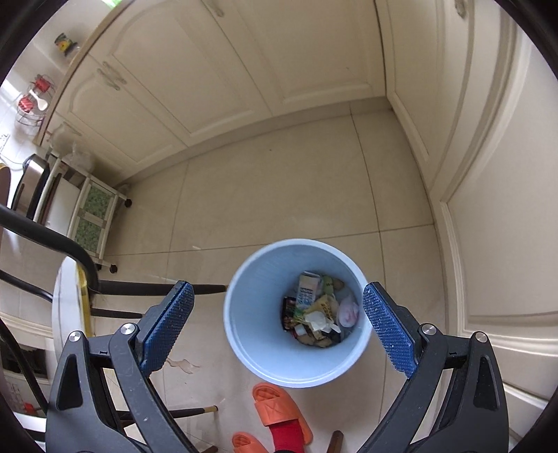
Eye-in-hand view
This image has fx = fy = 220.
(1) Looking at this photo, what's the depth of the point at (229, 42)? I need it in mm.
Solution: 446 mm.
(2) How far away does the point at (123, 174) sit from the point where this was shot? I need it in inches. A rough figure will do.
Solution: 40 in.
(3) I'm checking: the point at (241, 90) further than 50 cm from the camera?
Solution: Yes.
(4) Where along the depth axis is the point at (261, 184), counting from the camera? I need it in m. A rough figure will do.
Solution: 0.75 m.
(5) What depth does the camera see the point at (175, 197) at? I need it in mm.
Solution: 916 mm.
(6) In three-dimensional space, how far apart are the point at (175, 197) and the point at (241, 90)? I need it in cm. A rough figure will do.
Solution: 56 cm.
